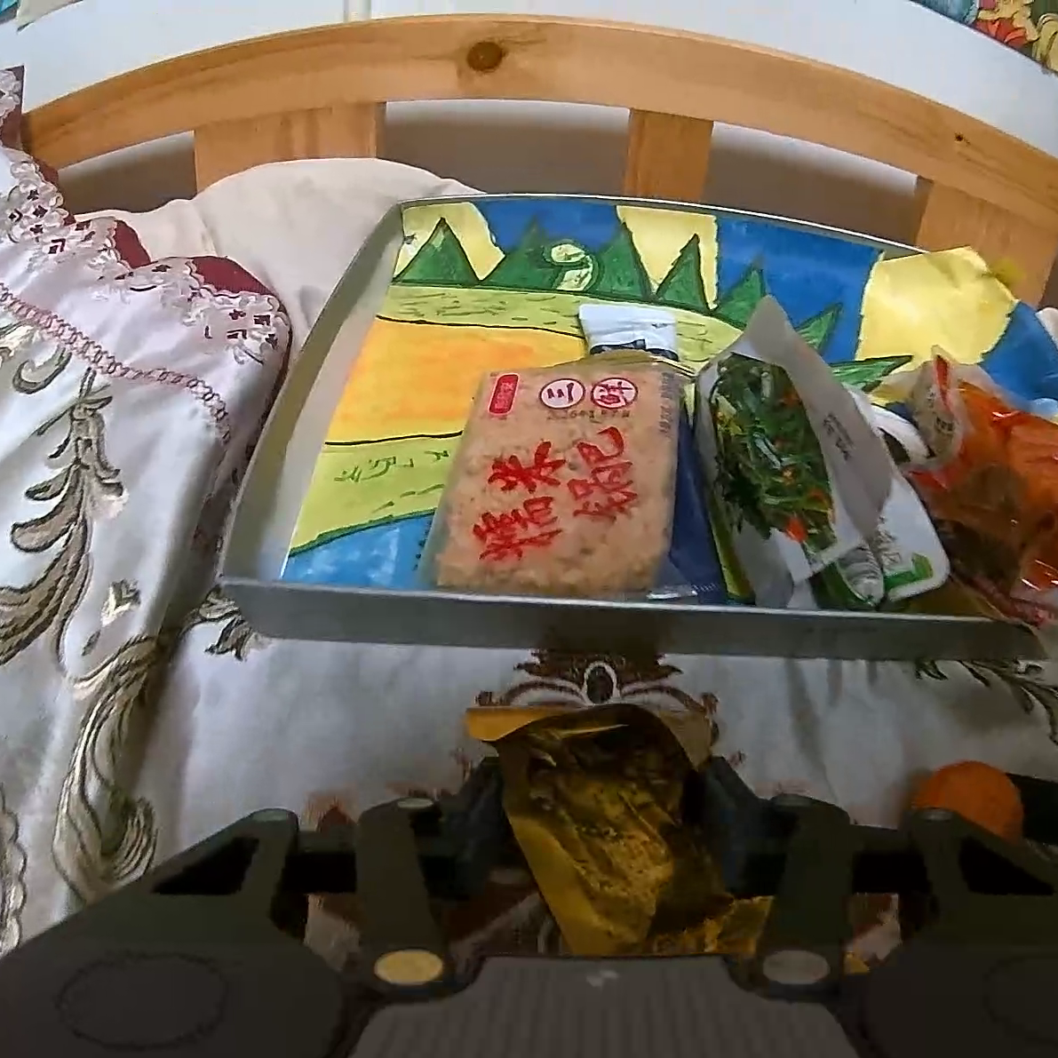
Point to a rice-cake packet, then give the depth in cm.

(x=562, y=497), 20.1 centimeters

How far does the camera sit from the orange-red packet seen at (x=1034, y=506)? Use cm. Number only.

16.7

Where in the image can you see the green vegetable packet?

(x=776, y=470)

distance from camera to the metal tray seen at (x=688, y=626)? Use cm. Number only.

18.5

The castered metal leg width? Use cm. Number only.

castered metal leg not visible

